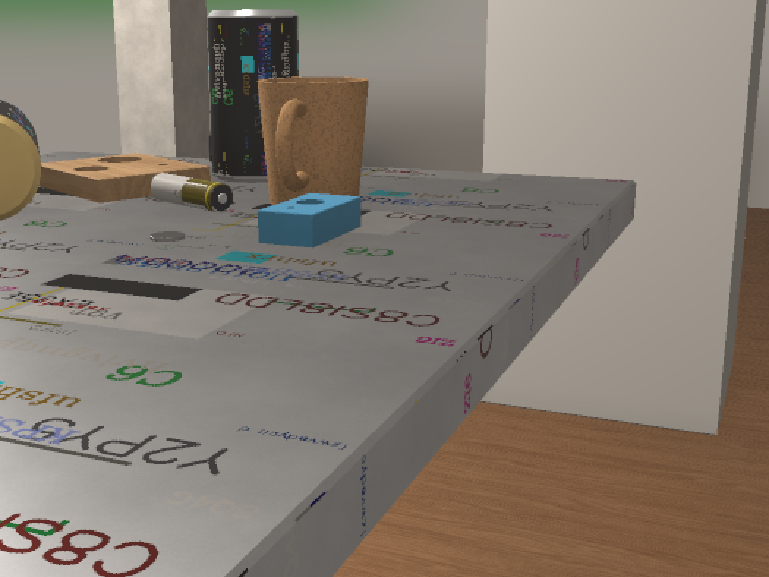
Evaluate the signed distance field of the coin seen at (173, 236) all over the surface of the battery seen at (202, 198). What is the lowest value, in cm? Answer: 6 centimetres
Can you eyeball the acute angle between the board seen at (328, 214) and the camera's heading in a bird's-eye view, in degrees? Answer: 23°
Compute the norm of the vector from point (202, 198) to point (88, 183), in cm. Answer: 10 centimetres
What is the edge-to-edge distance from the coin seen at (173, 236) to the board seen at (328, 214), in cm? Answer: 4 centimetres
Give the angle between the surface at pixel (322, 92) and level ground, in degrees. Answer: 85°
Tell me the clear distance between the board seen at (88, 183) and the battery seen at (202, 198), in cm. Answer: 2 centimetres
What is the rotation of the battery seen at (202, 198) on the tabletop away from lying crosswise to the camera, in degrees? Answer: 44°
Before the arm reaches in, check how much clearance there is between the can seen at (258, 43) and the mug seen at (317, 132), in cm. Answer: 5 centimetres
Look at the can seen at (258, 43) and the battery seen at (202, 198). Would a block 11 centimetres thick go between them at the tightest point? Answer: No
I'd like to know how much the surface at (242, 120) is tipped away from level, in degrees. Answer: 90°
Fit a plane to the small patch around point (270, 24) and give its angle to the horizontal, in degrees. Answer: 90°
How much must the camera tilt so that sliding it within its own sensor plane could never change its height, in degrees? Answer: 75°
